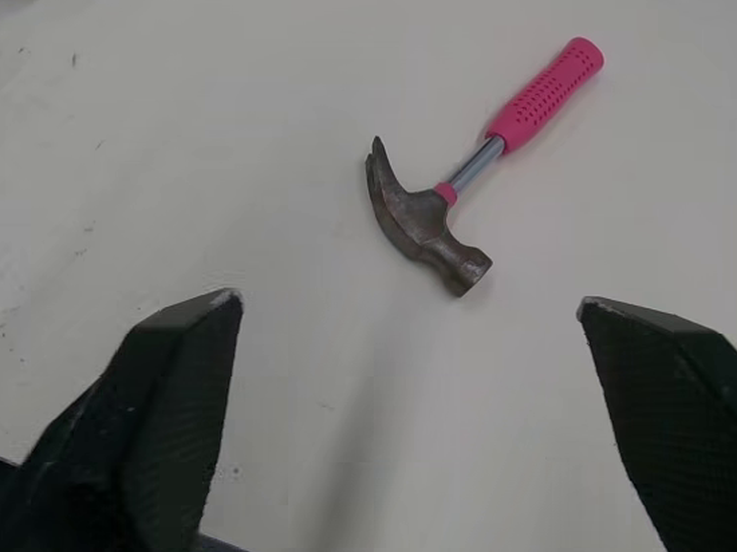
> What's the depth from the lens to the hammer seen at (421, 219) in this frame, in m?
0.214 m
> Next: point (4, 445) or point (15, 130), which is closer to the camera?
Point (4, 445)
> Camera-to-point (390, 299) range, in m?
0.209 m
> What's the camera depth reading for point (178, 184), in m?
0.207 m
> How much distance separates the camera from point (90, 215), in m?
0.193 m
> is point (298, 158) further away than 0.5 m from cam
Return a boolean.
False
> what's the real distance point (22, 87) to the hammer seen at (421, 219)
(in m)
0.168 m
